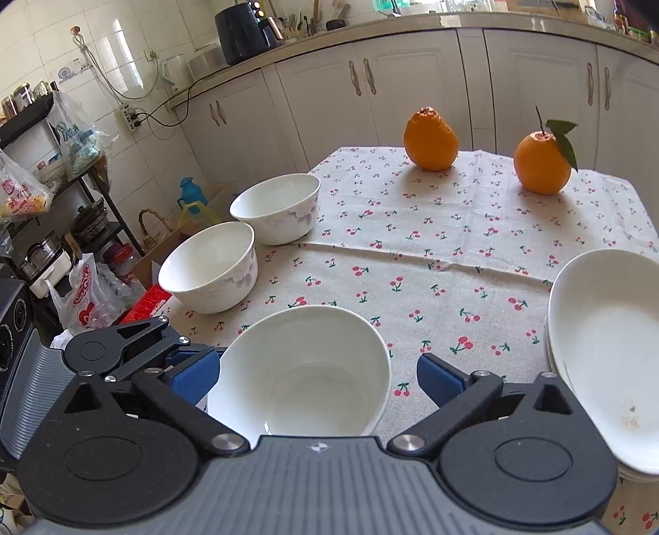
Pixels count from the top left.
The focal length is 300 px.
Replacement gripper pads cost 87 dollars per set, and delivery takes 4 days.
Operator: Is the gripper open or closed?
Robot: It is open
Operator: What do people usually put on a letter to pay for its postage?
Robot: A stamp
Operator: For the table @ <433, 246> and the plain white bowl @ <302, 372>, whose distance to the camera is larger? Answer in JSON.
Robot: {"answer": "table"}
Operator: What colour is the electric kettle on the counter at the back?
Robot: Black
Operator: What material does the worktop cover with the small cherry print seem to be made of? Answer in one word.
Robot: Fabric
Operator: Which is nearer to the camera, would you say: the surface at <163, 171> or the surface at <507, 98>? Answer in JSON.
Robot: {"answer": "surface at <507, 98>"}
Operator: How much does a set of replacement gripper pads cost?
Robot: 87 dollars
